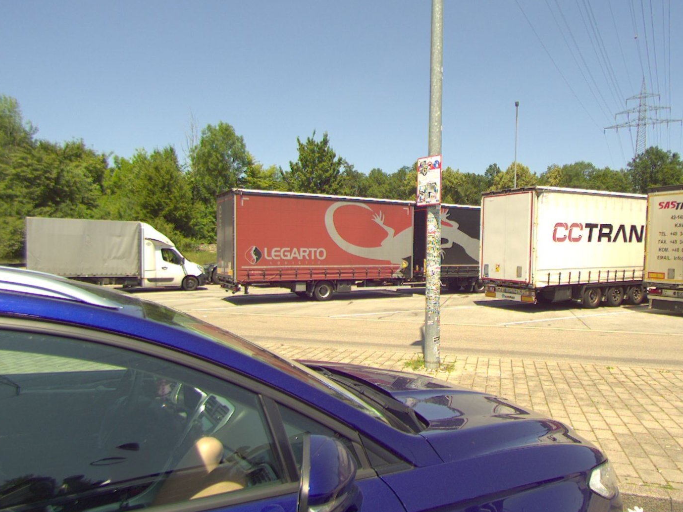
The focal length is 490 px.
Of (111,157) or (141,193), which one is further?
(111,157)

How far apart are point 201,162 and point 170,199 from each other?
676 cm

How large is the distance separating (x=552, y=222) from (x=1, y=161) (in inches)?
1600

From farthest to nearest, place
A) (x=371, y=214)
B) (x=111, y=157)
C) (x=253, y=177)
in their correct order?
(x=111, y=157) → (x=253, y=177) → (x=371, y=214)

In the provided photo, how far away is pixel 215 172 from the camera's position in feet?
138

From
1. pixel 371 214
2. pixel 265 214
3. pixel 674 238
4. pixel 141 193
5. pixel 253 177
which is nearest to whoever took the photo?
pixel 674 238

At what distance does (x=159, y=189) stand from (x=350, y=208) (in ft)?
75.9

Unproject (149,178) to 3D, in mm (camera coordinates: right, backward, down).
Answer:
(-14357, -37824, -5563)

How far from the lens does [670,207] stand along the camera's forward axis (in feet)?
49.2

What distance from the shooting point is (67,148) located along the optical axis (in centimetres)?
4630

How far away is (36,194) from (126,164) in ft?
26.5

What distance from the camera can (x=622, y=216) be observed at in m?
17.6

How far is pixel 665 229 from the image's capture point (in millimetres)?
15192

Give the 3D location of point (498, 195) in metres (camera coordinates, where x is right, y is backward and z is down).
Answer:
(5.46, -16.80, -2.02)

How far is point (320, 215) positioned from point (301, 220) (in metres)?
0.76

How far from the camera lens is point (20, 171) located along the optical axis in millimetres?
38393

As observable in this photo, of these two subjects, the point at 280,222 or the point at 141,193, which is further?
the point at 141,193

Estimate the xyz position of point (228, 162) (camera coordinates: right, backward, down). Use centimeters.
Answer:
(-943, -4176, -754)

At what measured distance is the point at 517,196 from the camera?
628 inches

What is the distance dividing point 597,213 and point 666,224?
2.30 metres

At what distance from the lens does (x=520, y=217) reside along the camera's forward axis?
1582 centimetres

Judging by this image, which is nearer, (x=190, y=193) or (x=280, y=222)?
(x=280, y=222)

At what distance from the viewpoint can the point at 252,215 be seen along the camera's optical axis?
1788 cm
